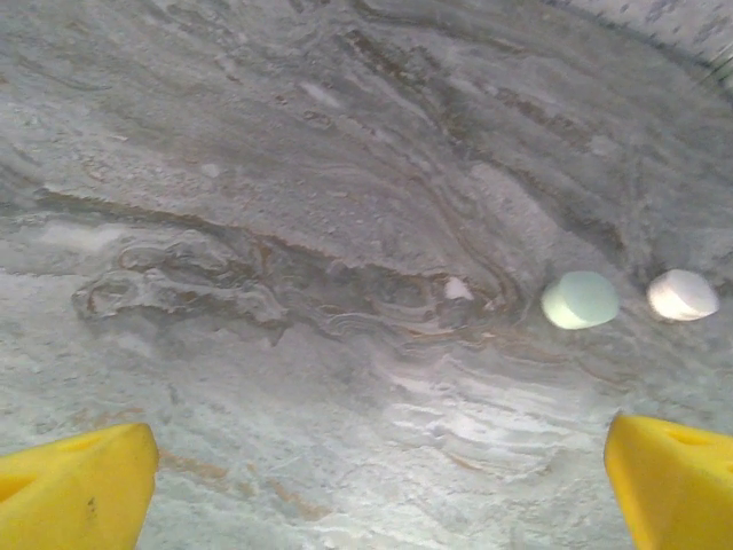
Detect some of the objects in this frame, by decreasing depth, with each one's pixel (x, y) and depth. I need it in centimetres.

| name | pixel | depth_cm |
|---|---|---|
| white cylinder | [678, 295] | 37.2 |
| white cylinder | [578, 300] | 32.2 |

